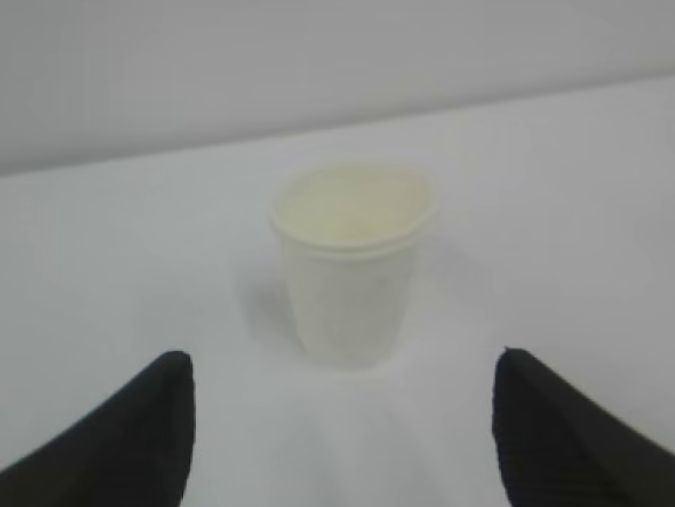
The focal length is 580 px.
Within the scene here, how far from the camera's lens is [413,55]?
49.3 centimetres

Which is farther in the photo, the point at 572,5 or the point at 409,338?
the point at 572,5

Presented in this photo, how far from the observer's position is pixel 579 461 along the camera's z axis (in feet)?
0.266

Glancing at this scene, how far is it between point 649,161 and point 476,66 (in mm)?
169

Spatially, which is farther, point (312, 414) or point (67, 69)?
point (67, 69)

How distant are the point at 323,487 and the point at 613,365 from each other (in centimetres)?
16.7

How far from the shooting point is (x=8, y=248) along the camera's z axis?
1.278 feet

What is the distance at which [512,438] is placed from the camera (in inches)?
4.01

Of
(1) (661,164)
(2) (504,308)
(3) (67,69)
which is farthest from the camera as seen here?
(1) (661,164)

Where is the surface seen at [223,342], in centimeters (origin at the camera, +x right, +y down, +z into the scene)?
(-6.3, 4.9, 32.0)

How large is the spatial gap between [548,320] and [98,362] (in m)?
0.250

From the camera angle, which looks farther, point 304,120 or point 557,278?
point 304,120

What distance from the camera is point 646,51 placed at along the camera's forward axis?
570mm

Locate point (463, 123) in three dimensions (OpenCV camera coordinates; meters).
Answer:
(0.121, -0.125, 0.556)

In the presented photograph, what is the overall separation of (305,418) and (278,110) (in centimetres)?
29.0

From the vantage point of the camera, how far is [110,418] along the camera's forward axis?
88 millimetres

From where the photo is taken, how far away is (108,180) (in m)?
0.465

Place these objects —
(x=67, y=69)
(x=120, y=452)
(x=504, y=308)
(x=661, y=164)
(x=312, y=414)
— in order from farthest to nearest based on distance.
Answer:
1. (x=661, y=164)
2. (x=67, y=69)
3. (x=504, y=308)
4. (x=312, y=414)
5. (x=120, y=452)

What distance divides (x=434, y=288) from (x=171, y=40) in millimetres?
262

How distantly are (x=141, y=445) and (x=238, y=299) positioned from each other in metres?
0.262

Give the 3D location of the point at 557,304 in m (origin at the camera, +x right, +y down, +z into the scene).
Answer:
(0.131, 0.030, 0.347)

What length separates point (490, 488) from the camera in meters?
0.250

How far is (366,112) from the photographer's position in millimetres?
516
